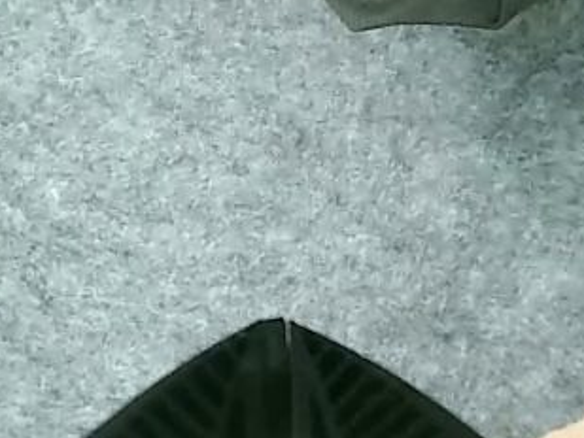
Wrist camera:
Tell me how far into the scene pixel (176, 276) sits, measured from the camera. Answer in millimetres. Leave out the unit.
219
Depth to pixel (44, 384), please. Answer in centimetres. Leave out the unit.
23.4
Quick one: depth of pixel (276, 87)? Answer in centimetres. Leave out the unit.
19.9
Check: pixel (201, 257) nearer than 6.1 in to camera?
No
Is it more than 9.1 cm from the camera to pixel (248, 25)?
Yes
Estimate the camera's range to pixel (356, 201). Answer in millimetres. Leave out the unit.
204
